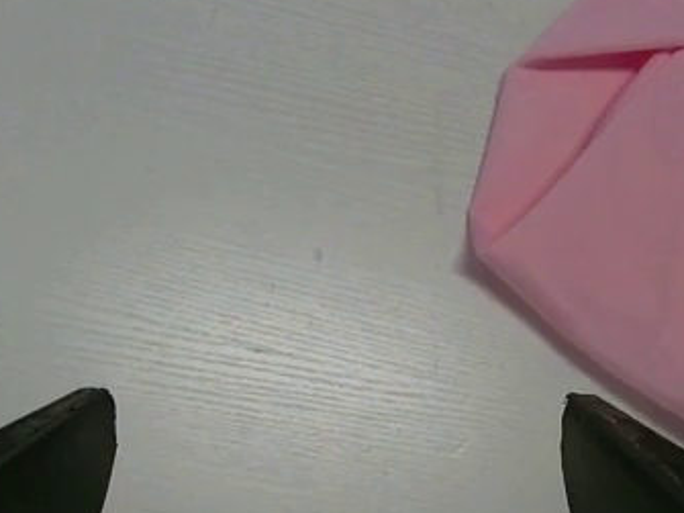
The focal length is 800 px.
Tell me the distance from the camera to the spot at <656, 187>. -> 39.0 centimetres
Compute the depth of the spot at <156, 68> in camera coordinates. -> 37.3 centimetres
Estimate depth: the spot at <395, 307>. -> 36.1 centimetres
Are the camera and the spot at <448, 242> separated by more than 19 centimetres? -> Yes
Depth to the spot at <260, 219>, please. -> 36.1 centimetres
